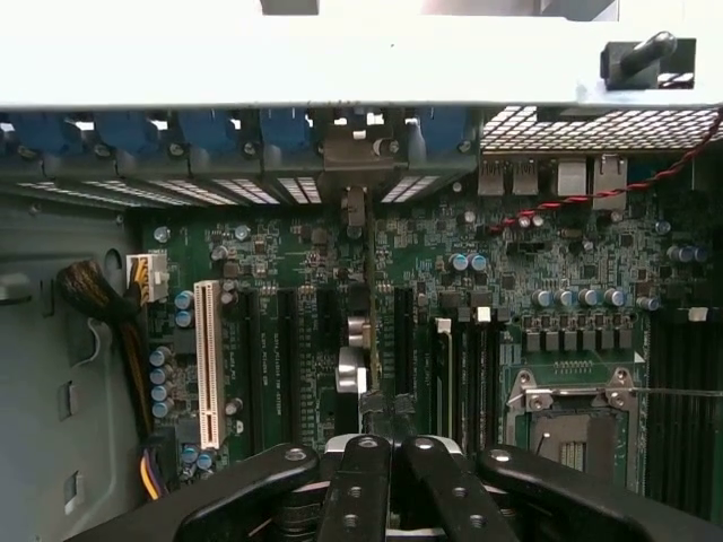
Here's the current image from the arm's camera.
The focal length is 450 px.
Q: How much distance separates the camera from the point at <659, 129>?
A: About 6.7 in.
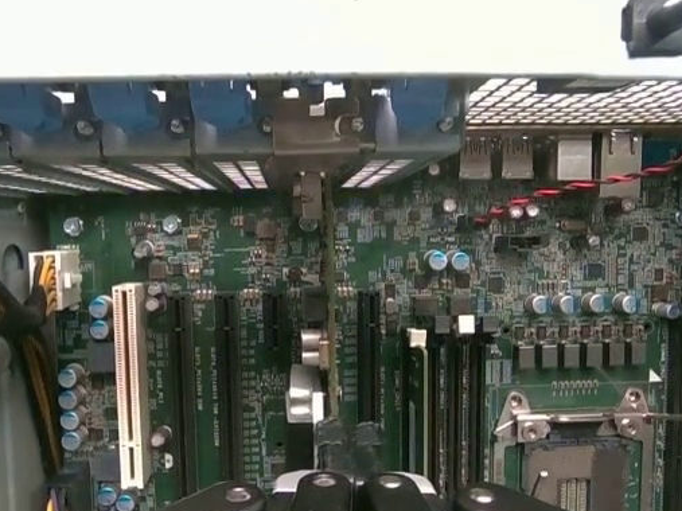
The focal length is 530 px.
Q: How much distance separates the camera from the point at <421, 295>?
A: About 9.3 in.
